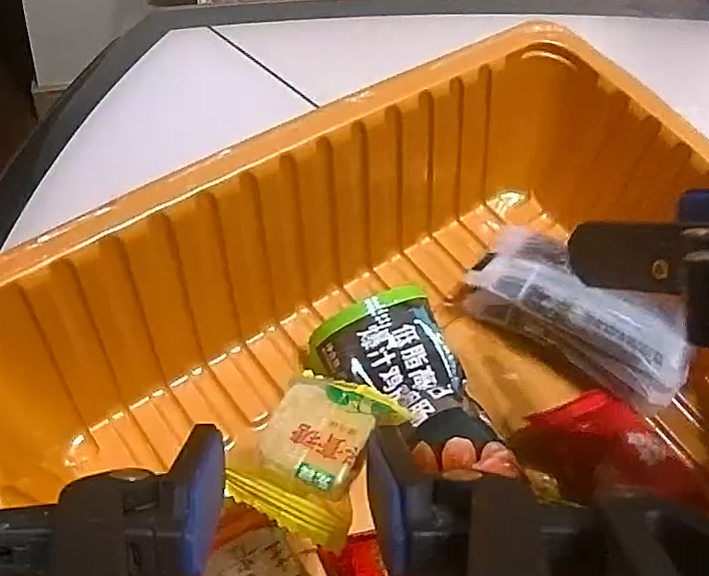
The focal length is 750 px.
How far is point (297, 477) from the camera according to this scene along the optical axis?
151 mm

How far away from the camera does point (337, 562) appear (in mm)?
204

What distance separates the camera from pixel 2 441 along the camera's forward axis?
7.18 inches

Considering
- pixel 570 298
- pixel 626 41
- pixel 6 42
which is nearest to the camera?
pixel 570 298

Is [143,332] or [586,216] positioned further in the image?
[586,216]

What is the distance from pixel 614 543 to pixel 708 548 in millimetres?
12

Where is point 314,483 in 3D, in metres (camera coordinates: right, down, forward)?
(-0.008, 0.040, 0.150)

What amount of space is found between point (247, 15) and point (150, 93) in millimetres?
82

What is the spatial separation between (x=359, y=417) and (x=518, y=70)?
0.182 m

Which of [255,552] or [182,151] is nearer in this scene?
[255,552]

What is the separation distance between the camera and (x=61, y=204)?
0.293 meters

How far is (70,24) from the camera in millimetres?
1247

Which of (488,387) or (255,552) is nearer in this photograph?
(255,552)

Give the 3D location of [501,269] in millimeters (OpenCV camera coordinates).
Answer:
(54, -6, 270)

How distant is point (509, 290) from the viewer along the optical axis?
0.862ft

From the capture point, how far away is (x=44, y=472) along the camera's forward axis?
0.201 m

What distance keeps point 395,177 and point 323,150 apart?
1.54 inches

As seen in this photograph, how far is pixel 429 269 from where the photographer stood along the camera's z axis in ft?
0.958

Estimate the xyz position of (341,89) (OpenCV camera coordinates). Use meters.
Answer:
(-0.006, -0.096, 0.356)

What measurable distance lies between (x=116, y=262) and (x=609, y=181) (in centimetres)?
19.4

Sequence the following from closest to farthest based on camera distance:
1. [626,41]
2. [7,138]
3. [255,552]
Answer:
[255,552]
[626,41]
[7,138]

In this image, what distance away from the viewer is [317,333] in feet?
0.820
